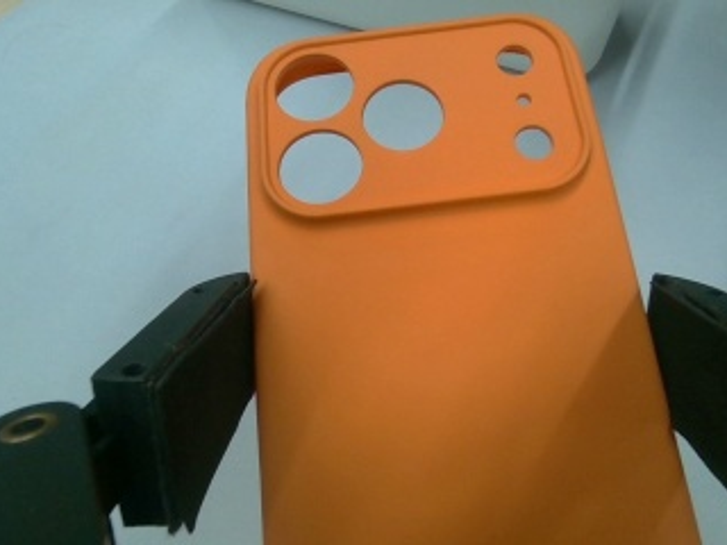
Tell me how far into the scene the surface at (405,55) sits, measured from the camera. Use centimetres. 9.4cm
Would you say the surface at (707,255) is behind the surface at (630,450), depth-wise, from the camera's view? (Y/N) Y
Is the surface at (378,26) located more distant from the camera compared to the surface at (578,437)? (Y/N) Y
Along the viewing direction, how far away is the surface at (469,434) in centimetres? 7.6cm
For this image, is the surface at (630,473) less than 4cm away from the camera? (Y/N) N
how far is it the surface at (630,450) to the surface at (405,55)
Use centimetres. 8.0cm
